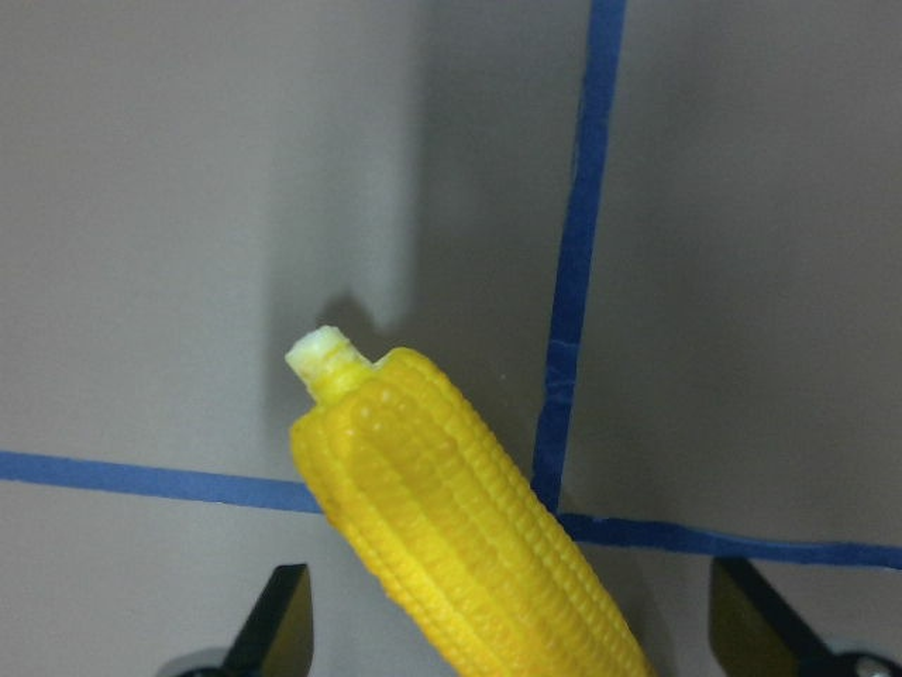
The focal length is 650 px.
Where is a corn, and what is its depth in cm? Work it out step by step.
Pixel: (405, 468)
Endpoints: (379, 579), (519, 474)
Span in the image = sqrt((519 - 379)^2 + (579 - 474)^2) = 175 px
True span: about 4.7 cm
Distance = focal length * true span / span in the image = 650 * 4.7 / 175 = 17.5 cm
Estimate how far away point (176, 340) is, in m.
0.212
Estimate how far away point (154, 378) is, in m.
0.214
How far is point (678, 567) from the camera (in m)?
0.220
